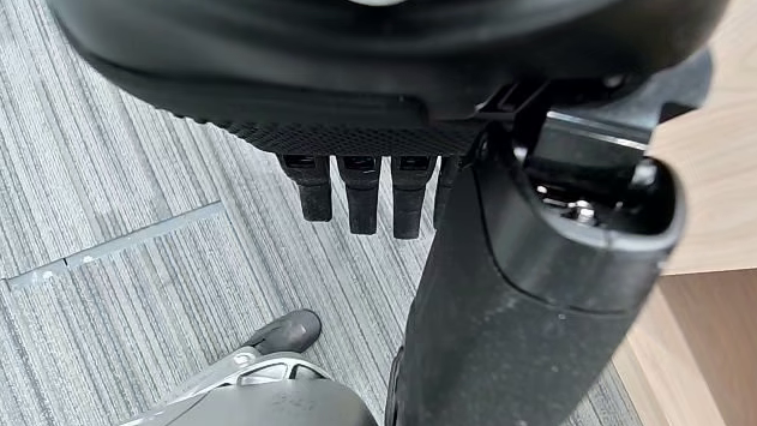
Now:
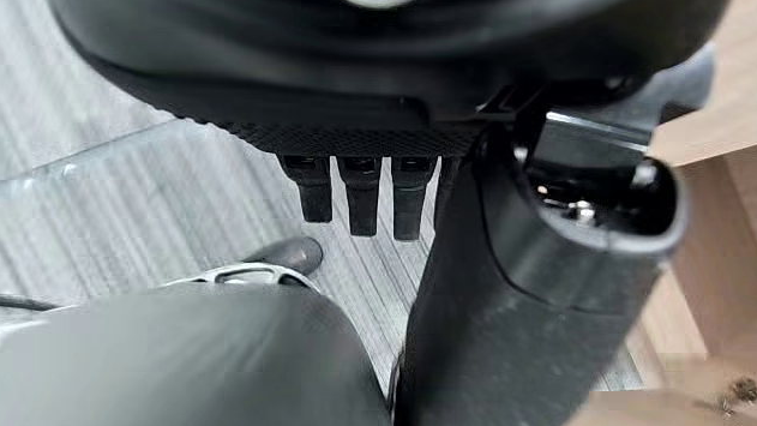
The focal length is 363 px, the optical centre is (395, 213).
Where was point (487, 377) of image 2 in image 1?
on the gripper
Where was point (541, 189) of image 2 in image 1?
on the gripper
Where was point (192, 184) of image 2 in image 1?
[204, 273]
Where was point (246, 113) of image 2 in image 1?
on the gripper
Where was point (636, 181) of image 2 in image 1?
on the gripper
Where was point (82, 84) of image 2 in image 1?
[105, 178]
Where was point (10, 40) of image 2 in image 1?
[39, 137]
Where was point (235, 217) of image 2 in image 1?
[244, 306]
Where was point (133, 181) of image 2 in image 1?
[147, 272]
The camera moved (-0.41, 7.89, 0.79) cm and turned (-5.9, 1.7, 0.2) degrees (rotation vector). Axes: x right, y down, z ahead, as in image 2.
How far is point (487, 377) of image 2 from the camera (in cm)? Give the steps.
In image 1: it moves with the camera, so can't triangulate
Depth by eye ≈ 6.8 cm
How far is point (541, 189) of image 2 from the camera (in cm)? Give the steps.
In image 1: it moves with the camera, so can't triangulate
Depth by eye ≈ 6.4 cm
